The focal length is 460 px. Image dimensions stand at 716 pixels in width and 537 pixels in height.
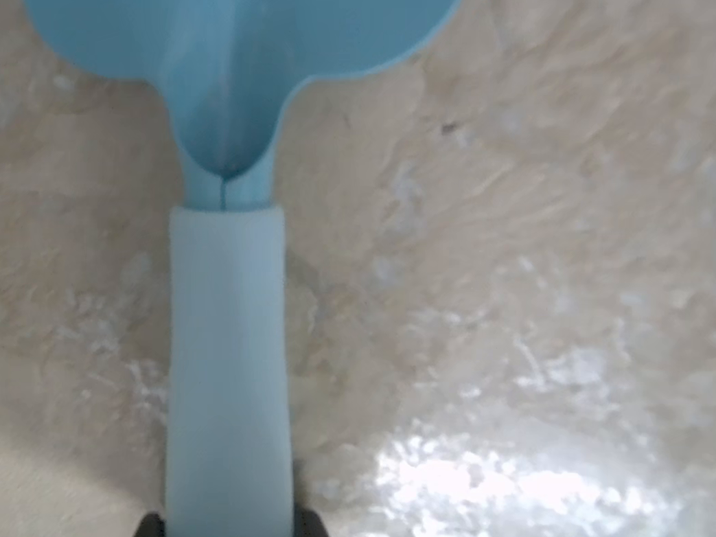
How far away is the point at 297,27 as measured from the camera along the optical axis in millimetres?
70

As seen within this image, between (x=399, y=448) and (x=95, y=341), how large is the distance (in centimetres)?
6.2

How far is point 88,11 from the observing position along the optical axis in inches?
2.52

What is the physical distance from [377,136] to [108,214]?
4.8 centimetres

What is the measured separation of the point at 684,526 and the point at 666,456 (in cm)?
1.5

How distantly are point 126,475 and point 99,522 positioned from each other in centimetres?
1.5

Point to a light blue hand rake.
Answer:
(228, 339)

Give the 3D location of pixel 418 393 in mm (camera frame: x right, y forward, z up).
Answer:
(10, 89, -21)

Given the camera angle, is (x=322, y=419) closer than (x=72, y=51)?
No

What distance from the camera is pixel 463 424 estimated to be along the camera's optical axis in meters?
0.092

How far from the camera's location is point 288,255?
0.080m

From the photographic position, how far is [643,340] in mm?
91

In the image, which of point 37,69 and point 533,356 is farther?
point 533,356

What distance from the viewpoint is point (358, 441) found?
3.58 inches

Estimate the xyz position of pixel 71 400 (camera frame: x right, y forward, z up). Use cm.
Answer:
(-5.9, 8.3, -2.6)

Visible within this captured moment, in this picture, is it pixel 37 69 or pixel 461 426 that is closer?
pixel 37 69

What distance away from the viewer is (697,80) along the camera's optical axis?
0.081 metres

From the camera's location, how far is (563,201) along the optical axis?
8.3 cm
